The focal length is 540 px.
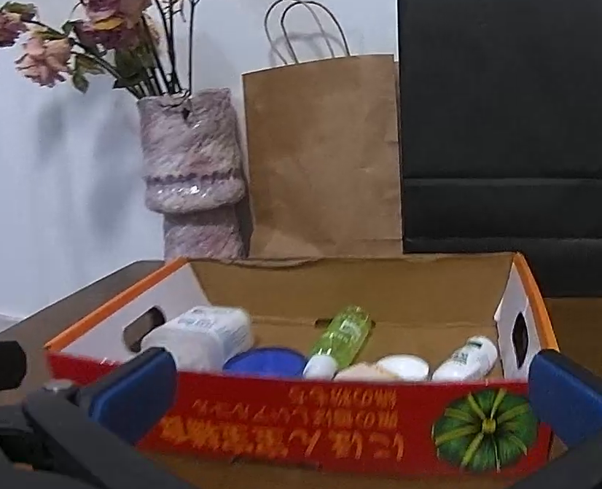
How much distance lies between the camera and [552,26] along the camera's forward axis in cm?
47.5

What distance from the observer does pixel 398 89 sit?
610 millimetres

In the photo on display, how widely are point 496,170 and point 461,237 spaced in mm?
81

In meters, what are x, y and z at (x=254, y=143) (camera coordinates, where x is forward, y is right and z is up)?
(0.701, -0.062, 0.131)

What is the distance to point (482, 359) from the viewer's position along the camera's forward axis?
0.374 metres

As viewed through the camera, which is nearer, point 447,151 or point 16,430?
point 16,430

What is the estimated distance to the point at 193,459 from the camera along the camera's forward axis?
1.097 feet

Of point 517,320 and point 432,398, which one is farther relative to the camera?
point 517,320

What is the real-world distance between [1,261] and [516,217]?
0.994 m

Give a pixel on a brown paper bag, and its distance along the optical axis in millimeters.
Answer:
(321,151), 645 millimeters

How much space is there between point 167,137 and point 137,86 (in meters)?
0.104

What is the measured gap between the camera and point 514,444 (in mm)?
270

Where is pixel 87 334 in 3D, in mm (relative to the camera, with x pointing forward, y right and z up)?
(389, -164, -69)

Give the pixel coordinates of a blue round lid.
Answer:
(264, 361)

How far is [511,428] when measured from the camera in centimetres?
26.7

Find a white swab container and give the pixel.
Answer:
(200, 330)

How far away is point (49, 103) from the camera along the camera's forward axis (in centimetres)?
86.7

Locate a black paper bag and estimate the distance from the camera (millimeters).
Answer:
(517,137), 516 millimeters

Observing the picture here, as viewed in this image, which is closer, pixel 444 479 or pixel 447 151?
pixel 444 479

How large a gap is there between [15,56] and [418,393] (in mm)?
950

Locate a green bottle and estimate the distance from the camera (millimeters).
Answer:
(342, 334), 436 millimeters

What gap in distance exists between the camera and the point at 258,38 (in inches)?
27.66

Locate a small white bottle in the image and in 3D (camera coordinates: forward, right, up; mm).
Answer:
(466, 356), at (376, 119, -82)
